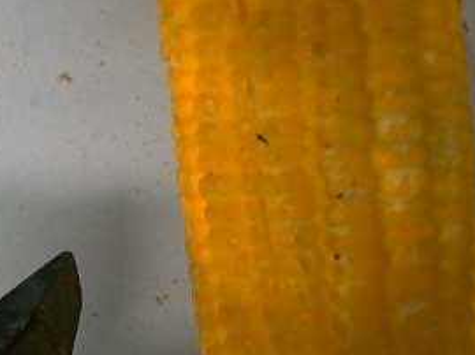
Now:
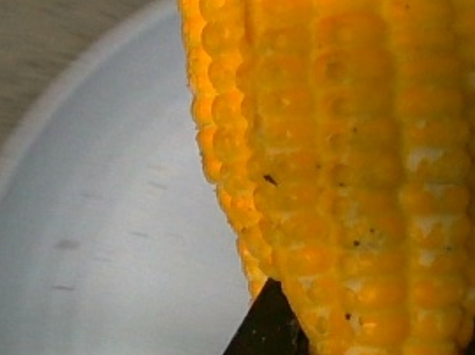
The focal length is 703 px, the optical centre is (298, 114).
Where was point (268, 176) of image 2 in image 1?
moved
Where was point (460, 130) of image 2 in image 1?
moved
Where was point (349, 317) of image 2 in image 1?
moved
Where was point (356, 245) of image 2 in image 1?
moved
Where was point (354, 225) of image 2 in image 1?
moved
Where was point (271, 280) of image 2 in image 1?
on the gripper
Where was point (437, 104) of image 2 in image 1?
moved
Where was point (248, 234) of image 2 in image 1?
moved
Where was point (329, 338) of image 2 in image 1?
moved
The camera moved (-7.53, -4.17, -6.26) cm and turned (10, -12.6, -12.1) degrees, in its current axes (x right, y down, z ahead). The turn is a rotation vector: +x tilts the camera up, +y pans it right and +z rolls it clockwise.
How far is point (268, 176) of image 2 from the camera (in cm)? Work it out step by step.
In image 1: it moved, so can't triangulate
Depth ≈ 8.2 cm
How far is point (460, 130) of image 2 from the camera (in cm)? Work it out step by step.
In image 1: it moved, so can't triangulate
Depth ≈ 7.9 cm
